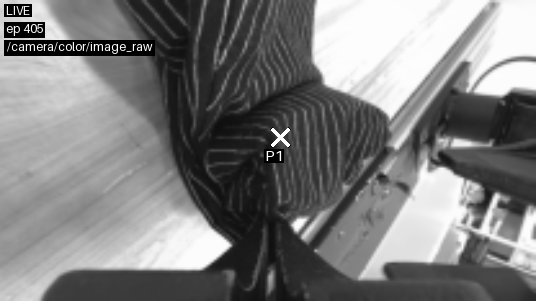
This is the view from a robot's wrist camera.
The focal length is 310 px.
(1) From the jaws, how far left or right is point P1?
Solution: right 3 millimeters
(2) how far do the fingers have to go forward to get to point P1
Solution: 6 millimeters
